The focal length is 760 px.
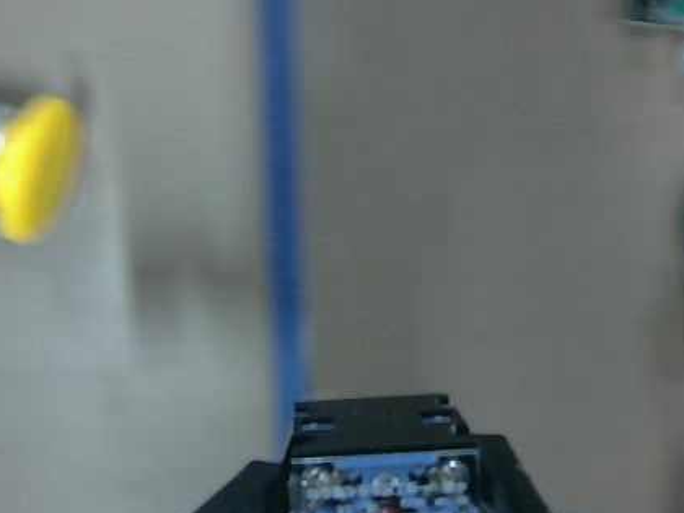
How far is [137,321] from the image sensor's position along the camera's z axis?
0.22m

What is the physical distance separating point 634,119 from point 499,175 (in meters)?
0.04

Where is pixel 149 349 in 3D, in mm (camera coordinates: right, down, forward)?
(-57, 27, 224)

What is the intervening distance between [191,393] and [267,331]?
29 millimetres

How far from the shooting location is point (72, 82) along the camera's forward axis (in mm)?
211

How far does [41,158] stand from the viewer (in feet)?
0.61

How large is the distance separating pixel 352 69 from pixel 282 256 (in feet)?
0.19

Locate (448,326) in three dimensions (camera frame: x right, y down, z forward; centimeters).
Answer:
(3.3, 2.1, 23.5)

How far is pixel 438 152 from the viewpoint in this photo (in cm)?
22.7

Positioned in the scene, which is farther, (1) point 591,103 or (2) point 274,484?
(1) point 591,103

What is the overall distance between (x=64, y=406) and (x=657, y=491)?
188mm

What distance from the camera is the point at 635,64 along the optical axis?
0.757ft

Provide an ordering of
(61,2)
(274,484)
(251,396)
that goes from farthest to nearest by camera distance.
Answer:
(251,396) > (61,2) > (274,484)

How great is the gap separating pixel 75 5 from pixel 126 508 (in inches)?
5.87

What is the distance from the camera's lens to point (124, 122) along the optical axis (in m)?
0.21

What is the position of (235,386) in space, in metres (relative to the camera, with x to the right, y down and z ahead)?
(-0.032, 0.039, 0.229)

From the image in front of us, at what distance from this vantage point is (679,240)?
0.789ft

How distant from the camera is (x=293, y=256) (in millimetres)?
225

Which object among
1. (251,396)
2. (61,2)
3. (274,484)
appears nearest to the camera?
(274,484)

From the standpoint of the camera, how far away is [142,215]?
0.22 metres

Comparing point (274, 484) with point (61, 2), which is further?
point (61, 2)

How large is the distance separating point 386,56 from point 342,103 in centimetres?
1.9
